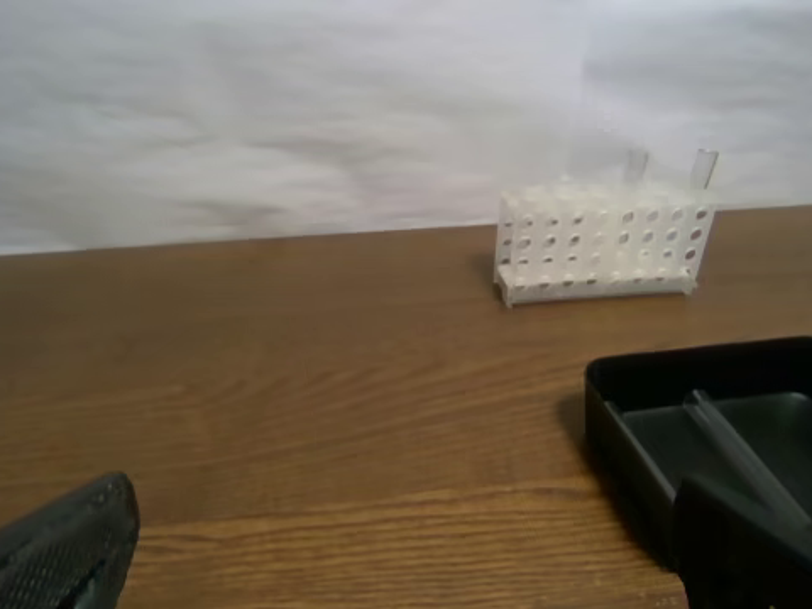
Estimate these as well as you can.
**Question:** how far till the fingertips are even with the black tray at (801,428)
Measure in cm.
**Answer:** 22.3 cm

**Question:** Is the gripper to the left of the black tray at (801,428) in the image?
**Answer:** yes

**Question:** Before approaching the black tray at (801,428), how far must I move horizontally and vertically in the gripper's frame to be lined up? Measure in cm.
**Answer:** right 24.4 cm, down 15.2 cm

